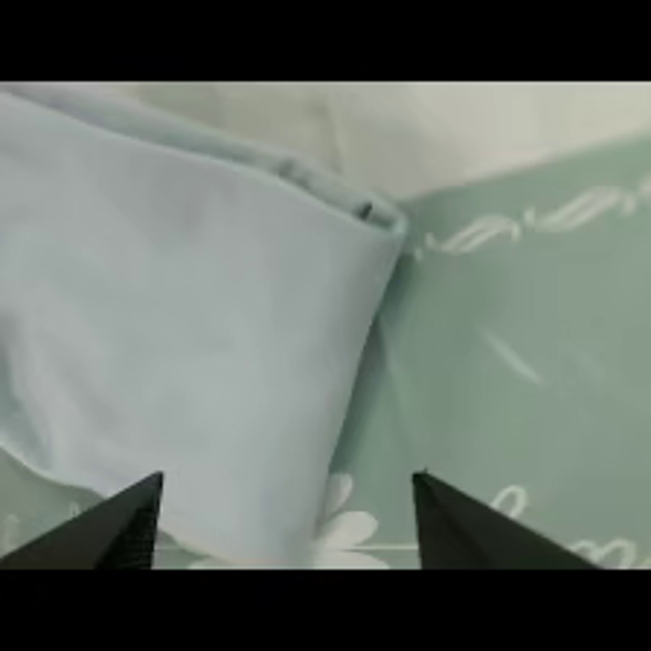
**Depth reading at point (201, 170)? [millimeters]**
About 301 mm

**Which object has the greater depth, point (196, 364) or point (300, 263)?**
Point (196, 364)

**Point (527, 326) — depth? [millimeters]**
About 246 mm

